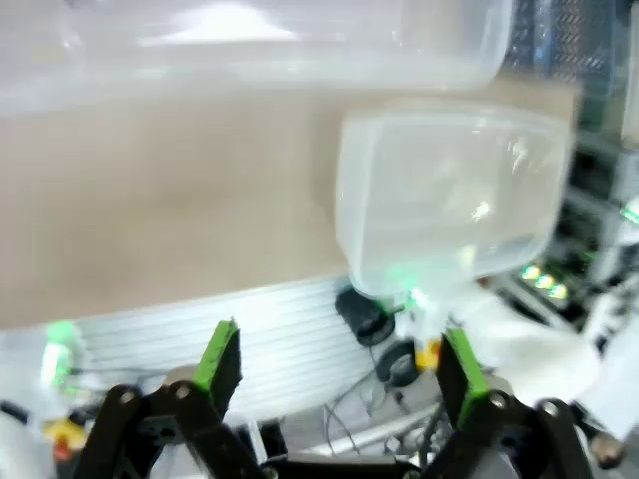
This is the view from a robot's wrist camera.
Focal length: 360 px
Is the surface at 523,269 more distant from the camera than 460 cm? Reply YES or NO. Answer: NO.
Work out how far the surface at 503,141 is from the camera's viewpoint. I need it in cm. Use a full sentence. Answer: The estimated depth of the surface at 503,141 from the camera is 50.1 cm.
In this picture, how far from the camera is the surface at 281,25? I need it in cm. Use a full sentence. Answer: The surface at 281,25 lies at roughly 33.1 cm from the camera.
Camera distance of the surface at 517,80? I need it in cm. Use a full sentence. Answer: The surface at 517,80 lies at roughly 46.5 cm from the camera.
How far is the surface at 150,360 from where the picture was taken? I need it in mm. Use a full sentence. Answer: The range from the camera to the surface at 150,360 is 605 mm.
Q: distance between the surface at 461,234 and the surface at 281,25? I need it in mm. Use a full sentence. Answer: Measured point to point, the surface at 461,234 and the surface at 281,25 are 403 mm apart.
